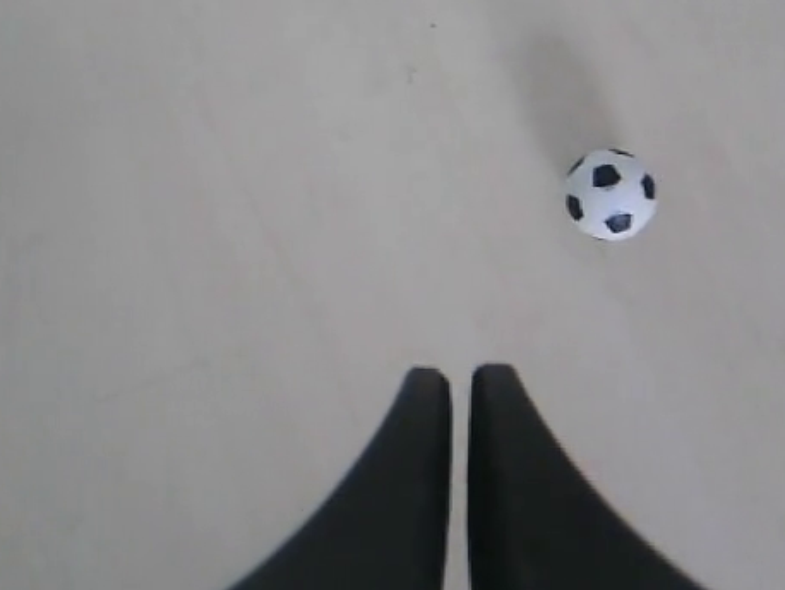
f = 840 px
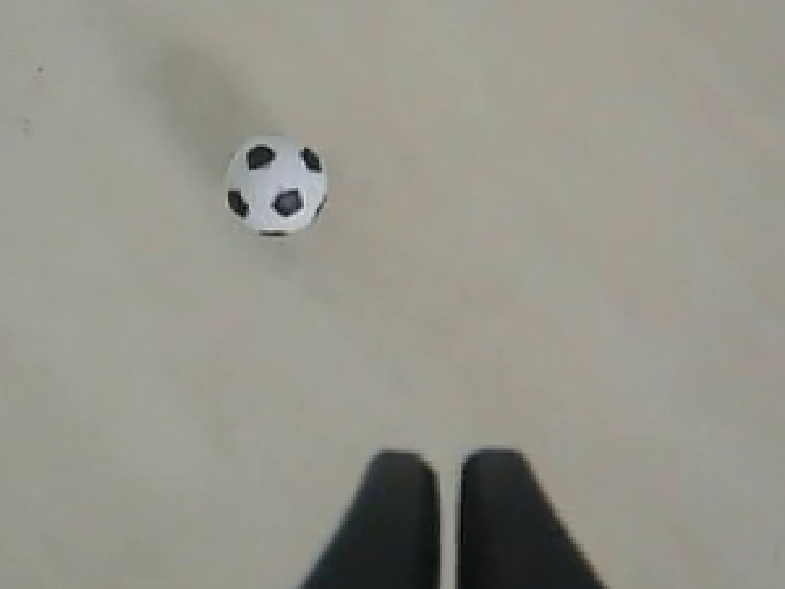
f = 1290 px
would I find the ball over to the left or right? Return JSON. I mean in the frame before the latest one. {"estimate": "right"}
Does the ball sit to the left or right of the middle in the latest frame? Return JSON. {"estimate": "left"}
